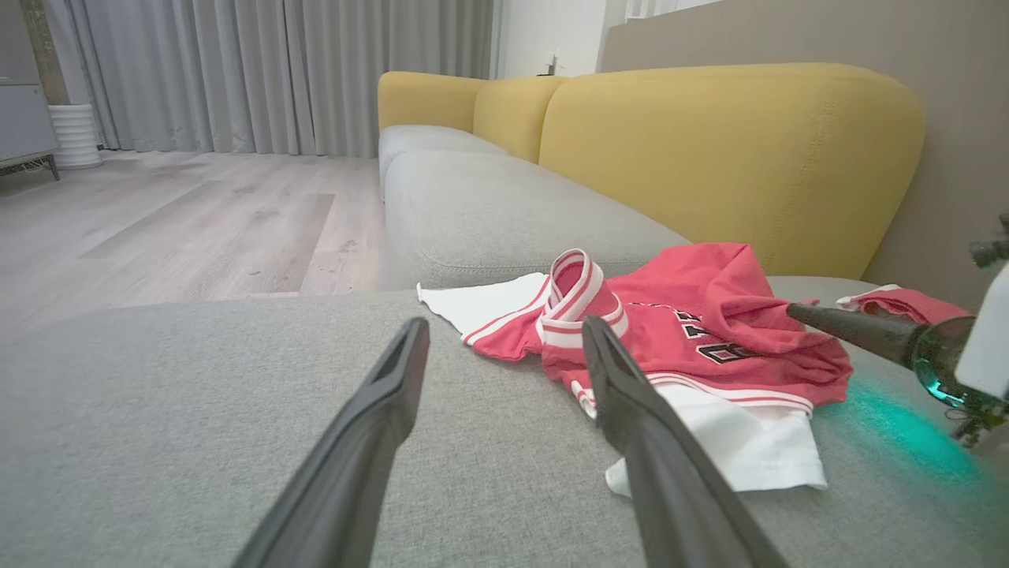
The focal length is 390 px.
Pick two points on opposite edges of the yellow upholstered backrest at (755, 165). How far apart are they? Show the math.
Actual size ≈ 110.8 cm
Edges: (540, 155), (912, 174)
Size in pixels = sqrt((912 - 540)^2 + (174 - 155)^2) = 372 px
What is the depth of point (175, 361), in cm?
25.4
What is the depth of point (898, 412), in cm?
26.2
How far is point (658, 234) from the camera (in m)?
0.742
